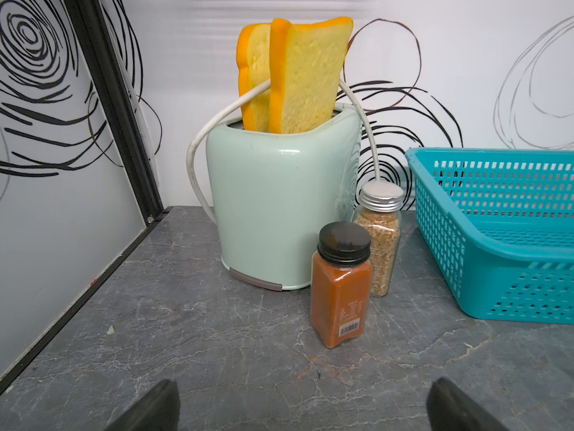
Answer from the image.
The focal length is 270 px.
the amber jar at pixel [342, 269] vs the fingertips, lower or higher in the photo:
higher
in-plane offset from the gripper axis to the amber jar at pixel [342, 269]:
1.2 inches right and 0.9 inches down
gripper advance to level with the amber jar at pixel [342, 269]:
4.3 inches
